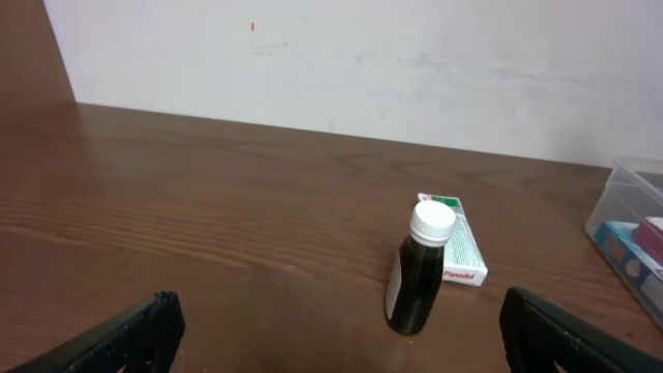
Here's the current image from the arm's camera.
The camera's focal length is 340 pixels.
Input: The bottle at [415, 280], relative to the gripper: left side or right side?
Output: Right
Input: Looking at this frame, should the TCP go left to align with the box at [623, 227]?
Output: No
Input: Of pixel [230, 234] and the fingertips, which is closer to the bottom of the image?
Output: The fingertips
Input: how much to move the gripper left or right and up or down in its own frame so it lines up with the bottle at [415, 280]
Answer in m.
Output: Right 0.060 m and down 0.098 m
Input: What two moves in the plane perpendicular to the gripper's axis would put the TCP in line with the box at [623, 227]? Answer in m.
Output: Right 0.322 m and down 0.132 m
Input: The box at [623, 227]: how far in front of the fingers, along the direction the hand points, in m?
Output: 0.244 m
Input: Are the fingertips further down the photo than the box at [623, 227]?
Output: Yes
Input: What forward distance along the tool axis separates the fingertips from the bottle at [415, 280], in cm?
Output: 12.1 cm
